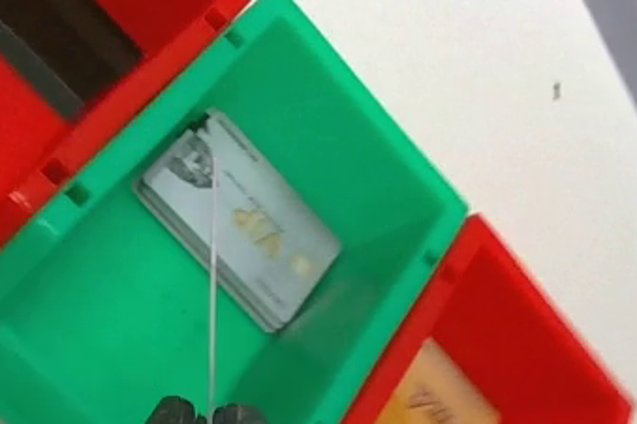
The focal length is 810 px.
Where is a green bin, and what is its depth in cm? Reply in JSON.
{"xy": [70, 334], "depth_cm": 32.0}
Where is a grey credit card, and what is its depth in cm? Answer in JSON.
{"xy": [279, 248], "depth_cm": 36.2}
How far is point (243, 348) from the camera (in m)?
0.356
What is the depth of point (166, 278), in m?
0.344
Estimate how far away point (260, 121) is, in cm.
35.0
